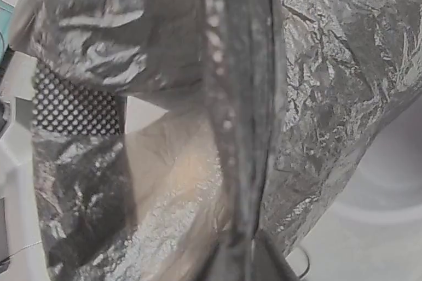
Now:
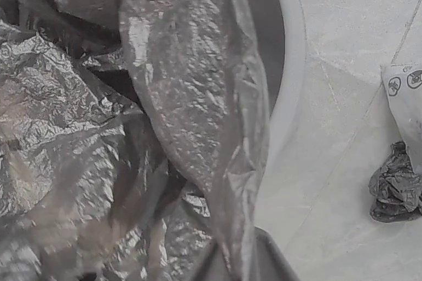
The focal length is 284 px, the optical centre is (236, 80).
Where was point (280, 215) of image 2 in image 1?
[415, 254]
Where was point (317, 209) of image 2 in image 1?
out of view
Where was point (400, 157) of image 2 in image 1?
out of view
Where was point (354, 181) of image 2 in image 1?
out of view
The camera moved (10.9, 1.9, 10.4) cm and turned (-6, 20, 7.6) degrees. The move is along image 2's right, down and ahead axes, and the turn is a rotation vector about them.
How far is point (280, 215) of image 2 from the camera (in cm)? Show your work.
Same point in image 1: (415, 254)
Lens distortion: too large to triangulate
Depth ~ 35.2 cm
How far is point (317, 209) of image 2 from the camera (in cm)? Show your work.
Same point in image 1: out of view, so can't triangulate
Depth ~ 33.8 cm
